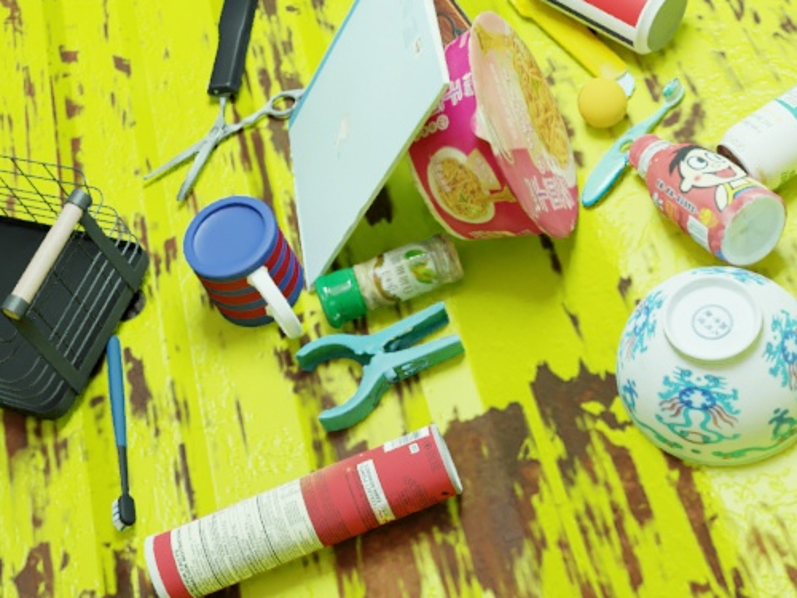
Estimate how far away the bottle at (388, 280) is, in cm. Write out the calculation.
Opposite edges: (321, 305), (457, 253)
Real span across the view ≈ 11.1 cm
Span in the image = √((457 - 321)² + (305 - 253)²) = 146 px
Focal length ≈ 1460 px
Depth = focal length · real span / span in the image = 1460 · 11.1 / 146 = 111.0 cm
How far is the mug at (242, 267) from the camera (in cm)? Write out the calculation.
Opposite edges: (223, 198), (297, 339)
Real span across the view ≈ 12.3 cm
Span in the image = √((297 - 223)² + (339 - 198)²) = 159 px
Depth = focal length · real span / span in the image = 1460 · 12.3 / 159 = 112.9 cm
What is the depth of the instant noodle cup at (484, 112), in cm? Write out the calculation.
Opposite edges: (490, 12), (490, 238)
Real span across the view ≈ 17.1 cm
Span in the image = 238 - 12 = 226 px
Depth = focal length · real span / span in the image = 1460 · 17.1 / 226 = 110.5 cm
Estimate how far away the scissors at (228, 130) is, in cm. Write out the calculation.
Opposite edges: (178, 191), (304, 91)
Real span across the view ≈ 14.0 cm
Span in the image = √((304 - 178)² + (191 - 91)²) = 161 px
Depth = focal length · real span / span in the image = 1460 · 14.0 / 161 = 127.0 cm
